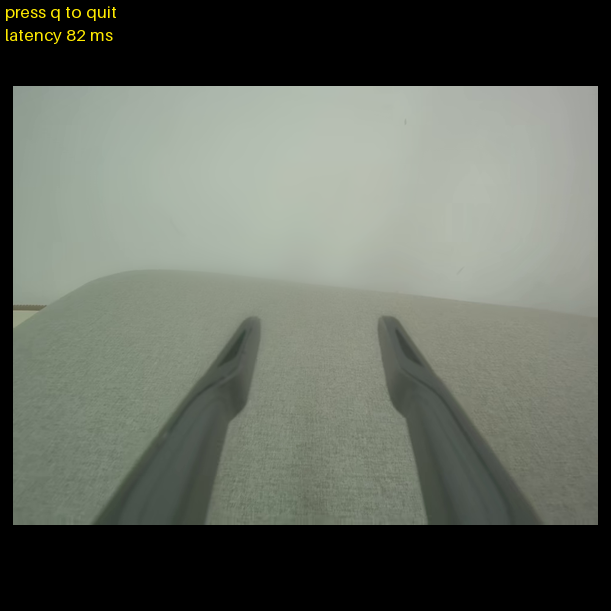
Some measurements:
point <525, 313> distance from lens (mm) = 423
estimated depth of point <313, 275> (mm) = 599
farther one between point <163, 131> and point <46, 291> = point <46, 291>
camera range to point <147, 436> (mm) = 186
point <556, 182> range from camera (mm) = 510
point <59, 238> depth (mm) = 579
